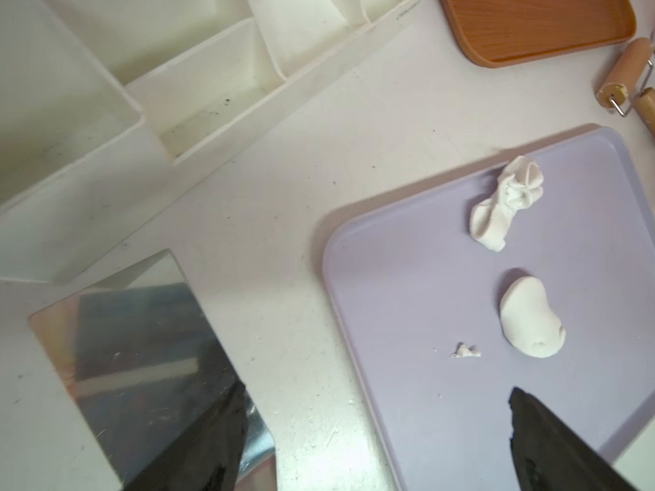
Q: Give me the depth of the spot at (268,106). [centimeters] Answer in JSON.
A: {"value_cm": 19.9}
Q: How far do you reckon the lilac tray @ (410,296) is from the scrap @ (506,200) in centimeters? Answer in JSON.
A: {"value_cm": 11.9}
Q: Of the two, the spot at (176,62) and the scrap @ (506,200), which is closest to the camera? Answer in JSON.
A: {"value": "spot at (176,62)"}
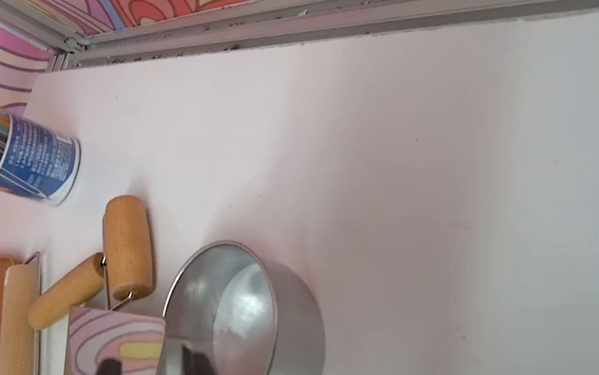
Q: Give me the depth of the wooden roller @ (127,243). [centimeters] Answer in JSON.
A: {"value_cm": 27.4}
Q: How far do you reckon the spot at (81,58) is from the wooden roller @ (127,243) in centimeters? Answer in JSON.
A: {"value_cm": 33.4}
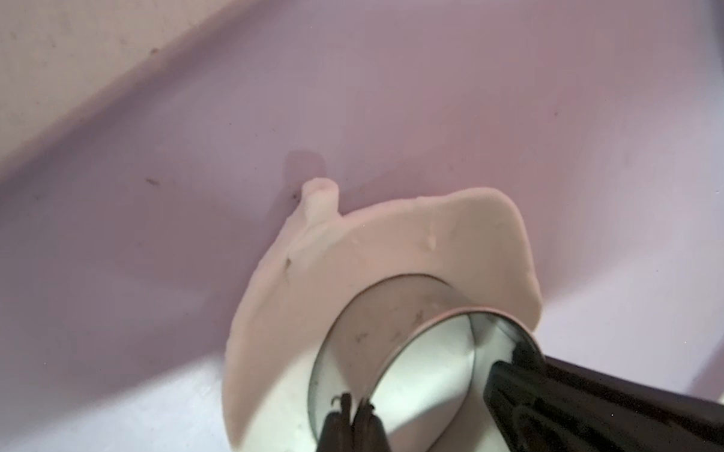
Q: Give me the depth of the flattened white dough @ (392,242). [centimeters] Answer in JSON.
A: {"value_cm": 11.5}
Q: How far do you reckon the flattened white dough @ (392,242) is from the dumpling wrapper @ (418,398) in centimeters? Answer in JSON.
A: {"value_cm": 4.9}
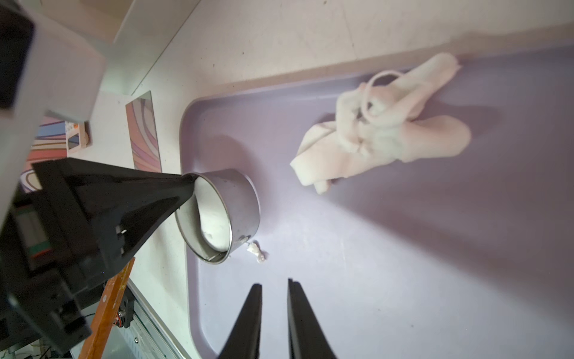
Q: Give me the depth of the mat @ (404,248). [centimeters] Answer in JSON.
A: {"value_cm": 11.9}
Q: How far do you reckon the tiny crumb @ (257,250) is from the mat @ (404,248) in centimeters? Answer in JSON.
A: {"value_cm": 11.2}
